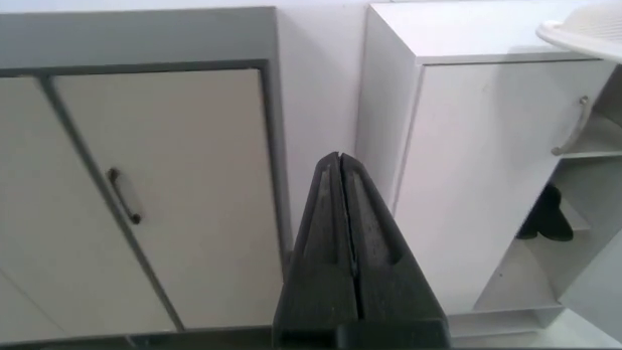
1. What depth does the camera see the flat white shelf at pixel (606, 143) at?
23.9 in.
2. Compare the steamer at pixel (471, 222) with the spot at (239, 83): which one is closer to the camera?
Steamer not visible.
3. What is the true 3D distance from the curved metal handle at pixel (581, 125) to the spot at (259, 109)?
17.7 in.
